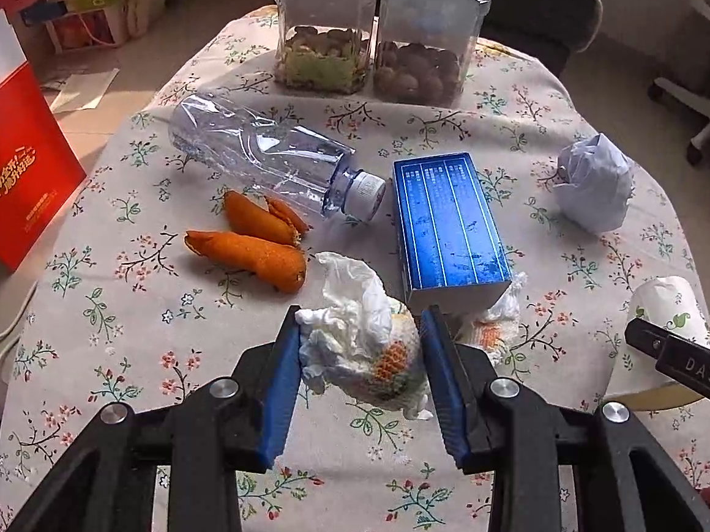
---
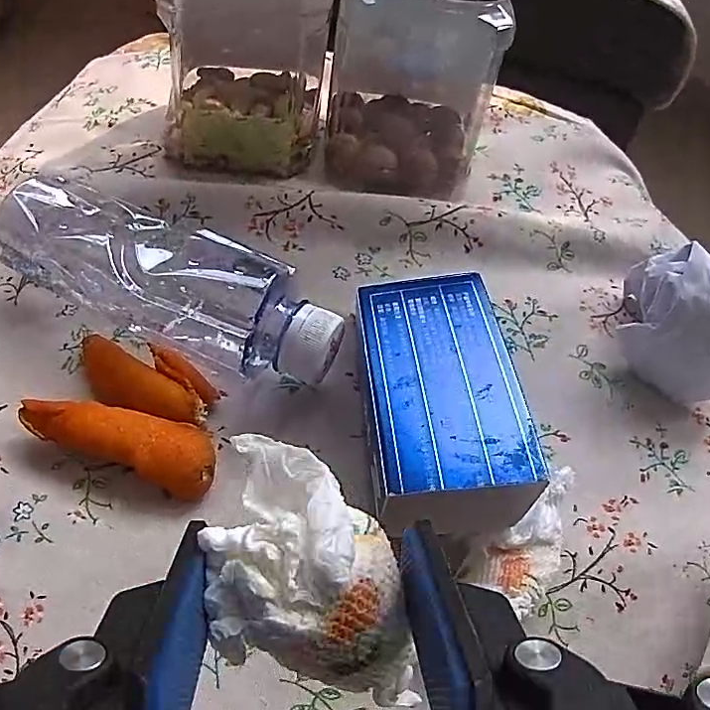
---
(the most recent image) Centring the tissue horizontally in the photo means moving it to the left.
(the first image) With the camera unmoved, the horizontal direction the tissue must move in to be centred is left.
